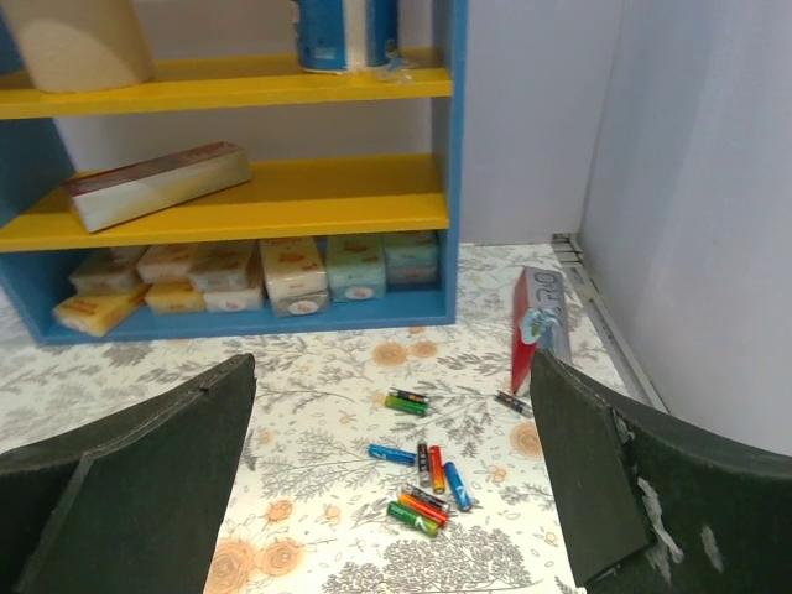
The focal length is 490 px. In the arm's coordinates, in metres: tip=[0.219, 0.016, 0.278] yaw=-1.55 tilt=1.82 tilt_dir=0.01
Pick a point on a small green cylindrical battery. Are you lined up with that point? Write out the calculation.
Small green cylindrical battery: at (397, 510)
Going straight down, the gripper lands: below the picture
Gap right in the picture: about -0.011 m
Gap up in the picture: about 0.109 m
Picture right, in the arm's axes = (cos(yaw), sin(yaw)) = (cos(-1.55), sin(-1.55)) = (0.021, -1.000)
Picture up, in the arm's axes = (-sin(yaw), cos(yaw)) = (1.000, 0.021)
Move = gap right * picture right + gap up * picture up = -0.011 * (0.021, -1.000) + 0.109 * (1.000, 0.021) = (0.109, 0.013) m
Goal = tip + move = (0.219, 0.016) + (0.109, 0.013) = (0.328, 0.029) m
Length of the move = sqrt(0.109^2 + 0.013^2) = 0.110 m
Lined up (within 0.02 m)? 0.110 >= 0.02, so no
